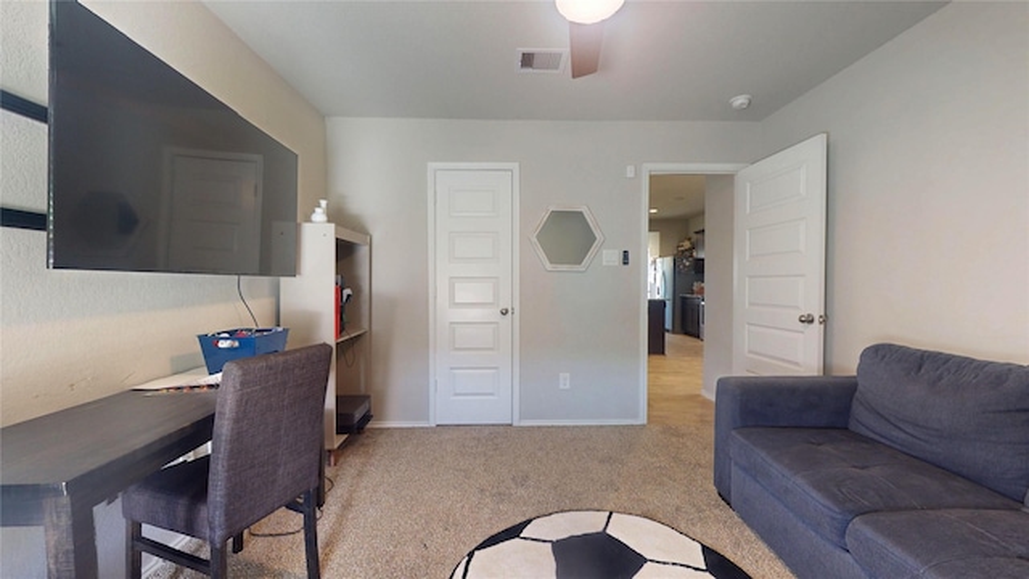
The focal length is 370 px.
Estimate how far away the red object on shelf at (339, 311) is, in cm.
230.9
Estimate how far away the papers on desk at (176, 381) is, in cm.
135.7
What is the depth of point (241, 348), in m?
1.51
